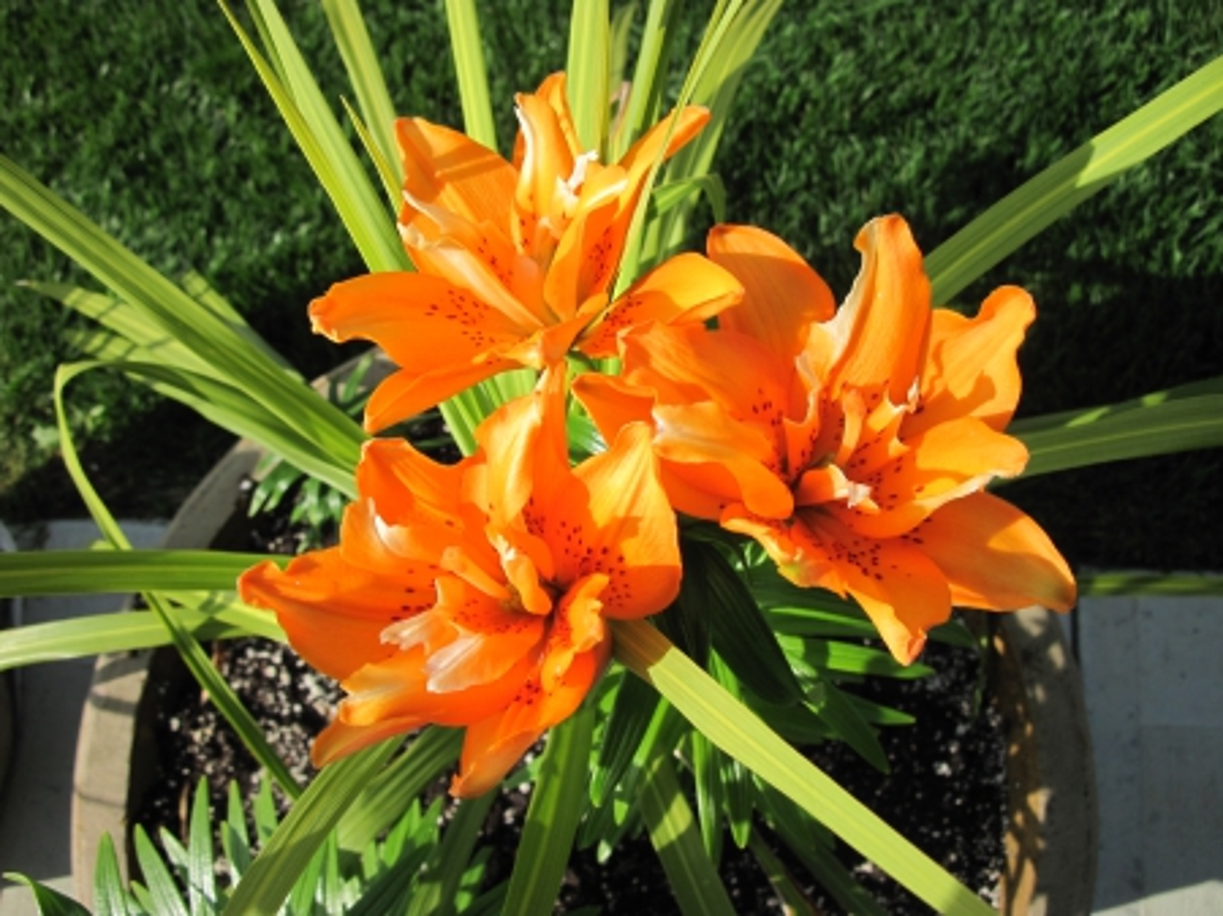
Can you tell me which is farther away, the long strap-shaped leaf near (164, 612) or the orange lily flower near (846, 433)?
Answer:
long strap-shaped leaf
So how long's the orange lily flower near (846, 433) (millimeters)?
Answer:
181
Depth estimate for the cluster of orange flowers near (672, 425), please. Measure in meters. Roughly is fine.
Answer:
0.67
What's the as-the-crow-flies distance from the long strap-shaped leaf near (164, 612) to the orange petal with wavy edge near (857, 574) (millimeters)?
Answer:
331
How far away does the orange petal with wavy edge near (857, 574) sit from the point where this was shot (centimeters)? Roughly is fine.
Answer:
70
